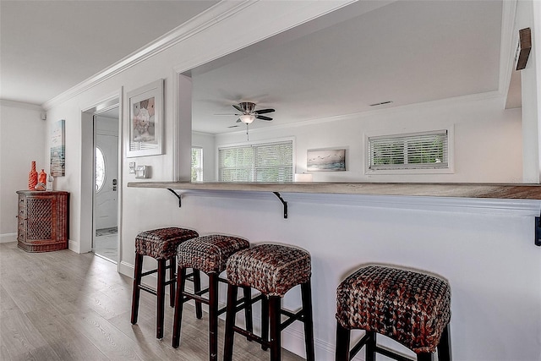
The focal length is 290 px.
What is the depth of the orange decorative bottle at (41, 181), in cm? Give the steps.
Edge pixels: (41, 169), (40, 190)
Physical size ≈ 34.2 cm
Apparent size = sqrt((41 - 40)^2 + (190 - 169)^2) = 21 px
Distance from the camera = focal length * physical size / apparent size = 290 * 34.2 / 21 = 472.3 cm
